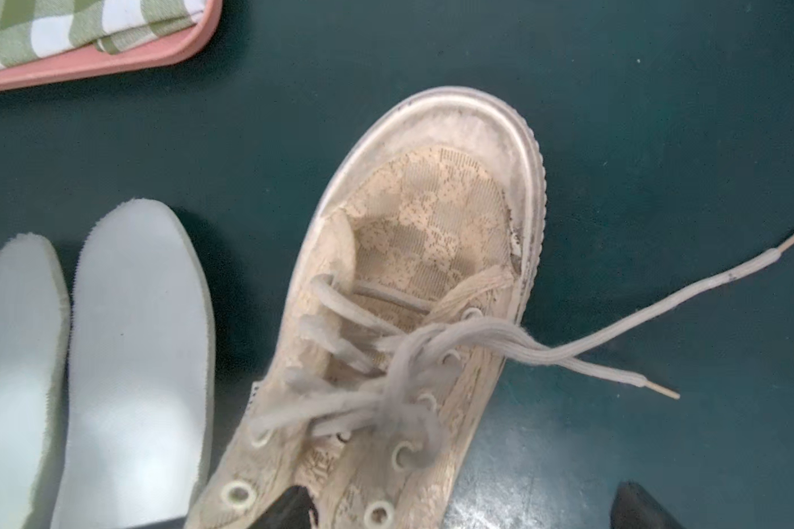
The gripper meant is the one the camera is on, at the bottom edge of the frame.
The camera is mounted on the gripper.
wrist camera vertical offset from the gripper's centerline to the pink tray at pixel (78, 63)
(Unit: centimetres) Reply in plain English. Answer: The gripper's vertical error to the pink tray at pixel (78, 63), expressed in its own frame, is 10.0 cm up.
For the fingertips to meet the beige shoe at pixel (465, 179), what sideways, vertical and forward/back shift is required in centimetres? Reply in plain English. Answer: My fingers reach the beige shoe at pixel (465, 179) once I move 0.5 cm to the right, 5.7 cm up and 10.0 cm forward.
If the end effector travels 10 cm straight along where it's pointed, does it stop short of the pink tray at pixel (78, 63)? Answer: Yes
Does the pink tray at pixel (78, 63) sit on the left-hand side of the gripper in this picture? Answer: Yes
